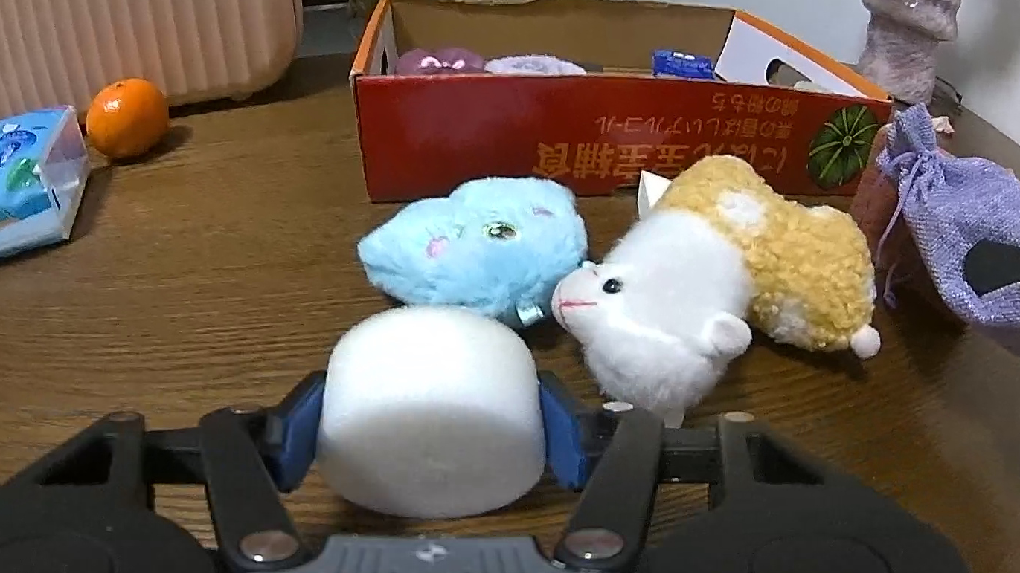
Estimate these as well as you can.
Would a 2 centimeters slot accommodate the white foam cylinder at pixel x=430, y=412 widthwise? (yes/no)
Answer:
No
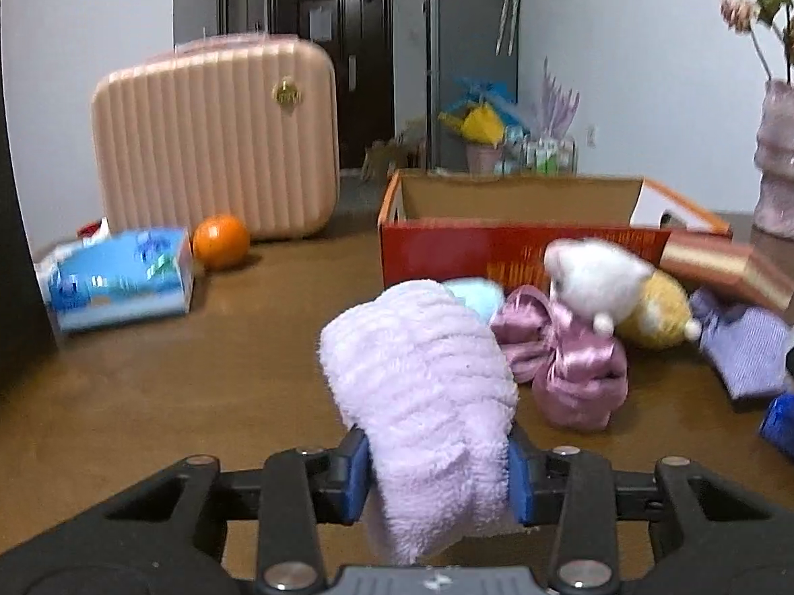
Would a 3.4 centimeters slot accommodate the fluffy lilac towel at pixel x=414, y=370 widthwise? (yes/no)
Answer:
No
